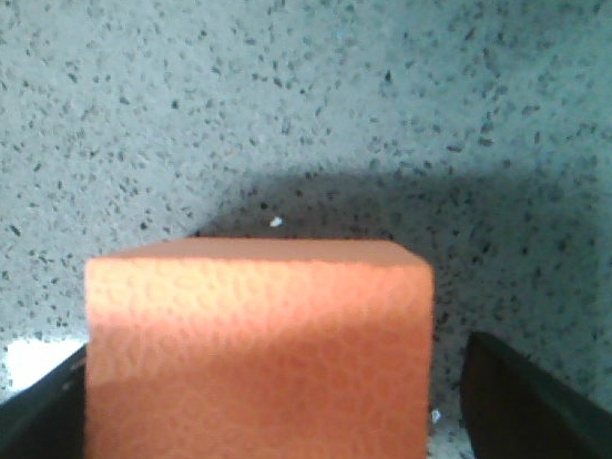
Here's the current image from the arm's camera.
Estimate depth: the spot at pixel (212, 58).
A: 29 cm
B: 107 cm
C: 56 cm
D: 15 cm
D
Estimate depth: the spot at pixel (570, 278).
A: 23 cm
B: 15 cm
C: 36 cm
B
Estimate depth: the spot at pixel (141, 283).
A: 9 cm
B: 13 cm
A
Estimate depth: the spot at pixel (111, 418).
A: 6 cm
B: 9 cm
B
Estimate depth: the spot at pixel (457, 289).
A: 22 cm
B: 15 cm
B
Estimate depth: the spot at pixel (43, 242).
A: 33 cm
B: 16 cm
B
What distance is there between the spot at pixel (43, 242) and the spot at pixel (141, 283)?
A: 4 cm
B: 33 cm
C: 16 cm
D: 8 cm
D
